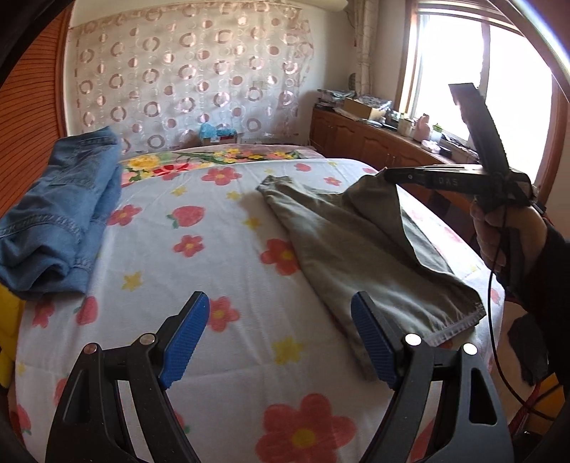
The distance between the camera and the surface at (389, 299) comes out to six inches.
Of the surface at (274, 240) and the surface at (365, 76), the one farther from the camera is the surface at (365, 76).
Measured from the camera, the surface at (404, 96) sits behind the surface at (438, 96) by eight inches.
When the surface at (391, 364) and the surface at (368, 120) are compared by camera distance, the farther is the surface at (368, 120).
Straight-line distance, the surface at (368, 120) to the surface at (389, 299): fifty-eight inches.
Taking depth into account, the surface at (404, 96) and the surface at (365, 76) are fifteen inches apart.
The surface at (391, 364) lies at a distance from the surface at (274, 240) of about seven inches.
